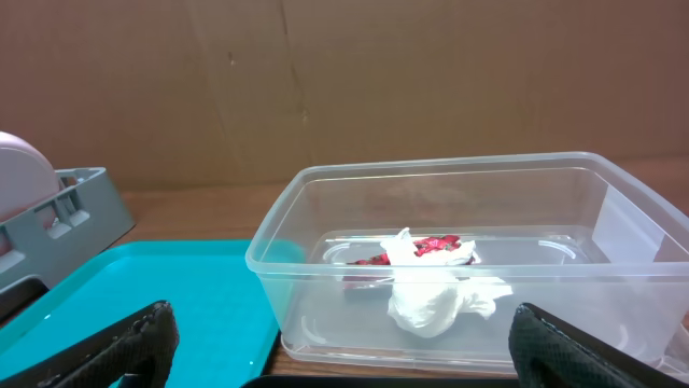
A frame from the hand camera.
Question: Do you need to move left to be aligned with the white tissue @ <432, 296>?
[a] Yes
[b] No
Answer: b

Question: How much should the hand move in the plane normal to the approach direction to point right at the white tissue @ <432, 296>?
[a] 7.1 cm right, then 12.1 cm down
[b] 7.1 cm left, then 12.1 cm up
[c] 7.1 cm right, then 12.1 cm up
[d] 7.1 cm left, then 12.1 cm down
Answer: a

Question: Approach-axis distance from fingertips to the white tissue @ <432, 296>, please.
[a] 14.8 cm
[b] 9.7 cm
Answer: a

